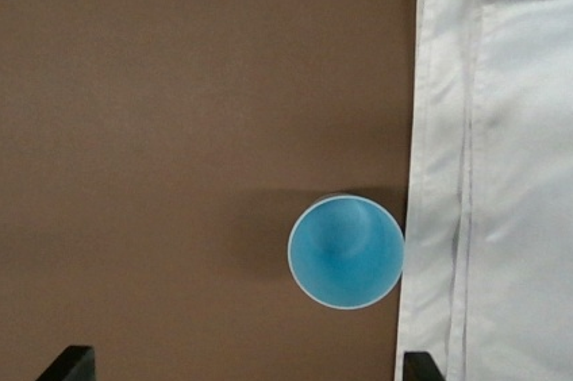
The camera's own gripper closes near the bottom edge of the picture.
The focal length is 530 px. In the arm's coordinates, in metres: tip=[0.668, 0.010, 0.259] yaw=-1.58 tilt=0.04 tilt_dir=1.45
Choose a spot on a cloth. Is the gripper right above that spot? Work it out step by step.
Cloth: pixel (556, 296)
Going straight down, the gripper lands at: (282, 226)
Offset right in the image ≈ 0.223 m
Offset up in the image ≈ -0.061 m
Image right, in the arm's axes = (cos(yaw), sin(yaw)) = (cos(-1.58), sin(-1.58)) = (-0.009, -1.000)
Image up, in the arm's axes = (-sin(yaw), cos(yaw)) = (1.000, -0.009)
Move = offset right × image right + offset up × image up = 0.223 × (-0.009, -1.000) + (-0.061) × (1.000, -0.009) = (-0.063, -0.222) m
Goal = tip + move = (0.668, 0.010) + (-0.063, -0.222) = (0.605, -0.212) m
Distance to move = √((-0.063)² + (-0.222)²) = 0.231 m
Lined up (within 0.02 m)? 0.231 ≥ 0.02, so no
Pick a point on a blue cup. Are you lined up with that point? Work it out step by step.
Blue cup: pixel (346, 245)
Going straight down, the gripper lands at: (282, 226)
Offset right in the image ≈ 0.052 m
Offset up in the image ≈ -0.017 m
Image right, in the arm's axes = (cos(yaw), sin(yaw)) = (cos(-1.58), sin(-1.58)) = (-0.009, -1.000)
Image up, in the arm's axes = (-sin(yaw), cos(yaw)) = (1.000, -0.009)
Move = offset right × image right + offset up × image up = 0.052 × (-0.009, -1.000) + (-0.017) × (1.000, -0.009) = (-0.017, -0.052) m
Goal = tip + move = (0.668, 0.010) + (-0.017, -0.052) = (0.651, -0.042) m
Distance to move = √((-0.017)² + (-0.052)²) = 0.055 m
Lined up (within 0.02 m)? 0.055 ≥ 0.02, so no
